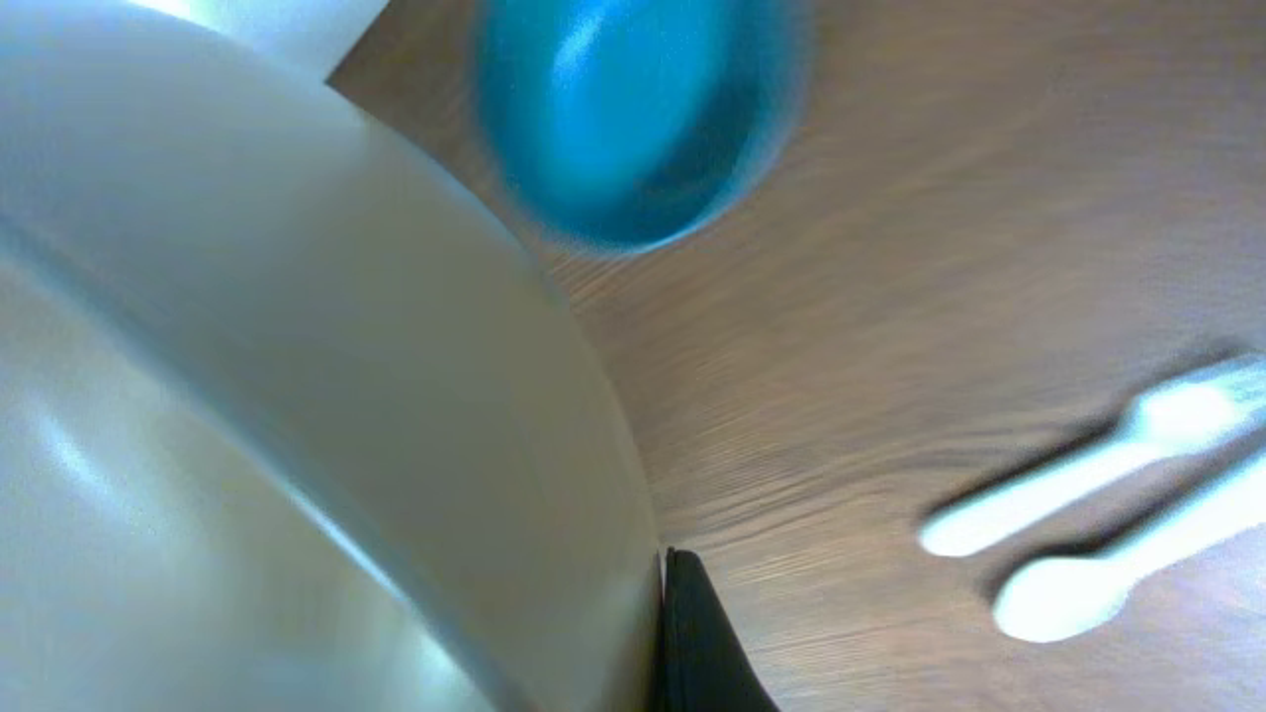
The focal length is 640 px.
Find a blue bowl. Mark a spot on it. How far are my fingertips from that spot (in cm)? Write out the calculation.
Where the fingertips would meet: at (625, 589), depth ≈ 9.5 cm
Blue bowl: at (639, 89), depth ≈ 35.6 cm
Forward = object depth - fingertip depth = 35.6 - 9.5 = 26.1 cm
Right of the fingertips ≈ 0.7 cm
Down from the fingertips ≈ -18.1 cm
Straight-line distance = sqrt(forward^2 + right^2 + down^2) = sqrt(26.1^2 + 0.7^2 + (-18.1)^2) = 31.8 cm
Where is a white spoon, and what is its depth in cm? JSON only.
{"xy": [1201, 408], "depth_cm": 26.5}
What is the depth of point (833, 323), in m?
0.334
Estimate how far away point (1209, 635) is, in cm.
28.5
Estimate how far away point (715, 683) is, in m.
0.060
